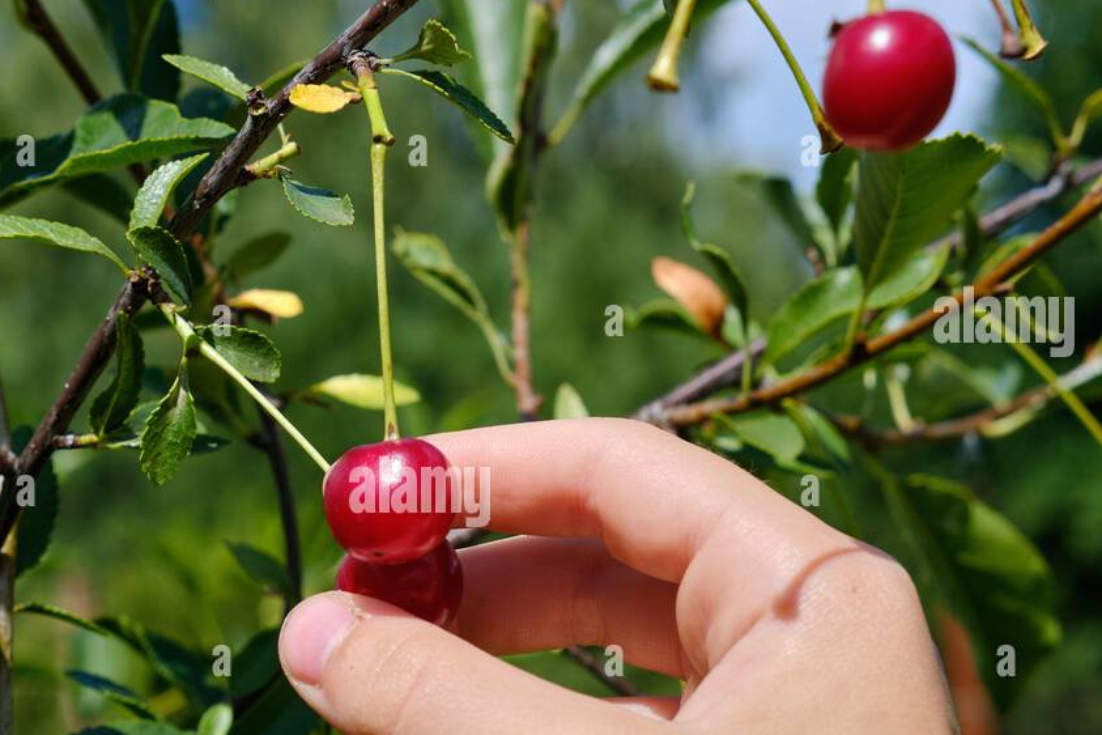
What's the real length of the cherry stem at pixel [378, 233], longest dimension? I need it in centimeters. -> 5.1
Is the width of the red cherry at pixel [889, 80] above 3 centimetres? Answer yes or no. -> No
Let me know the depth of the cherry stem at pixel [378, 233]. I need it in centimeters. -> 23.4
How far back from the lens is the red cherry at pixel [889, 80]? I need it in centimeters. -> 21.9
